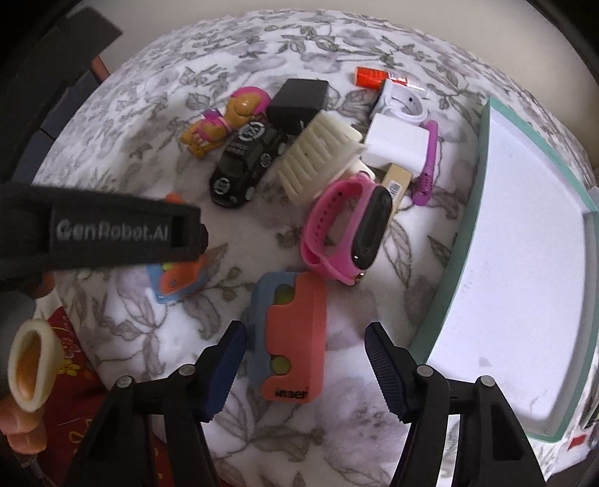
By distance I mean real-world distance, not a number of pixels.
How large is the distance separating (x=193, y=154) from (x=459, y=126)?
9.96 inches

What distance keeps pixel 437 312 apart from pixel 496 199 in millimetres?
122

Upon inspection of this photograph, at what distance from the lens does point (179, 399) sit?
0.185 feet

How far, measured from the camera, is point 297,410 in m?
0.117

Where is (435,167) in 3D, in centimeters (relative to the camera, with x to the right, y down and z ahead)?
(10.4, -7.6, 14.9)

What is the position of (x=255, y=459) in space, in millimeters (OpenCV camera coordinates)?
(-31, 127, 107)

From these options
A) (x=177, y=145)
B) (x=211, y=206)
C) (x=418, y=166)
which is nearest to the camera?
(x=418, y=166)

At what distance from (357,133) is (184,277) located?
0.125m

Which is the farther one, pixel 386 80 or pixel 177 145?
pixel 177 145

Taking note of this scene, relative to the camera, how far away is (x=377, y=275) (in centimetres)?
13.4

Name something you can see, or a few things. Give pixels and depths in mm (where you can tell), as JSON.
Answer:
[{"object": "pink smart band", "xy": [348, 228]}, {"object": "cream brush", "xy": [318, 157], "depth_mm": 109}, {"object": "white charger", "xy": [397, 145], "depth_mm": 127}, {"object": "black adapter", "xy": [299, 99], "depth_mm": 139}, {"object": "pink-and-brown toy dog", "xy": [224, 119], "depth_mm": 146}, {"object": "black toy car", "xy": [247, 165], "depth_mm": 135}]

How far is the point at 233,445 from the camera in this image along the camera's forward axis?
4.36 inches

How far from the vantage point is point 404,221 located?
0.462 feet

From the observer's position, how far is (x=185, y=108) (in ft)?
0.621

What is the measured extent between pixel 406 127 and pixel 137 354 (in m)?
0.257

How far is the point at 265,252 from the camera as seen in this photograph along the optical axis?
143mm

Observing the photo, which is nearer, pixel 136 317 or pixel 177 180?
pixel 136 317

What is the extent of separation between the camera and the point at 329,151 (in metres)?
0.104
